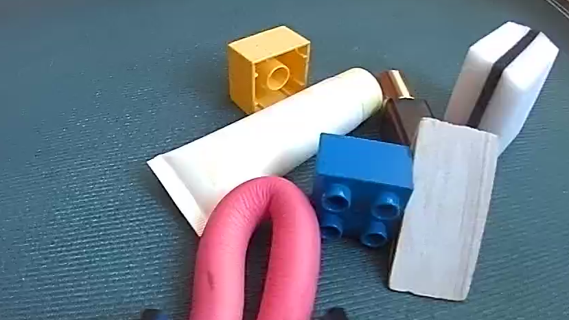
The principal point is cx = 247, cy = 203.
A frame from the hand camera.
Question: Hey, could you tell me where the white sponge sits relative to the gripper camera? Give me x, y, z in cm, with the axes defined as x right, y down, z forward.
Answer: (9.9, -4.8, 13.2)

